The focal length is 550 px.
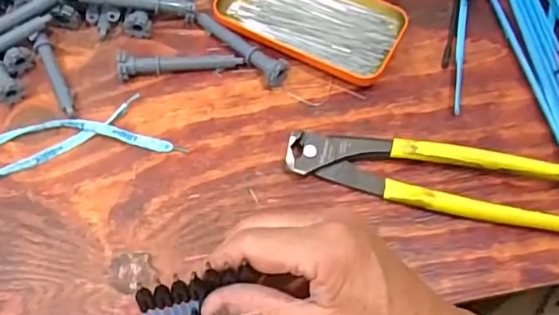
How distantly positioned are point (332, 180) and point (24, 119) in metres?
0.235

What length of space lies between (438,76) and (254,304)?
249mm

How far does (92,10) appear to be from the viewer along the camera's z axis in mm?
444

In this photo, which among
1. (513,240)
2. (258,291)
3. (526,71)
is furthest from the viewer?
(526,71)

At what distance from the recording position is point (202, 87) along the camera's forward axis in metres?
0.423

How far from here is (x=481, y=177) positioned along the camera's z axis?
0.392 meters

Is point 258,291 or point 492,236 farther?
point 492,236

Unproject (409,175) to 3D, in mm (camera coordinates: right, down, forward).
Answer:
(93, 13, 392)

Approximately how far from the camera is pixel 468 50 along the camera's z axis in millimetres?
436

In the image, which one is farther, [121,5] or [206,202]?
[121,5]

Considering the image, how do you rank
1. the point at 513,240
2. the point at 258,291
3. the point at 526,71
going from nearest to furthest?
the point at 258,291
the point at 513,240
the point at 526,71

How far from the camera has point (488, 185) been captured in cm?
39.3

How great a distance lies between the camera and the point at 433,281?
36.6 cm

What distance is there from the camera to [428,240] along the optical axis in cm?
37.4

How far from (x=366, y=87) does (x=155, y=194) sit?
17.9cm

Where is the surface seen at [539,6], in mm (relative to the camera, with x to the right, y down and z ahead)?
(202, -118, 421)

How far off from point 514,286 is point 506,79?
0.163 meters

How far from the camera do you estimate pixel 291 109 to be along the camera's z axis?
416 millimetres

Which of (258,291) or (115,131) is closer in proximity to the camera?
(258,291)

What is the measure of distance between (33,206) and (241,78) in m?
0.176

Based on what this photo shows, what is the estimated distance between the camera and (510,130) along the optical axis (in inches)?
16.13

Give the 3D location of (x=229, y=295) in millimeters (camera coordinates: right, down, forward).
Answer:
(-25, 69, 276)

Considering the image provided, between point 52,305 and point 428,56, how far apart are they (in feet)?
1.076
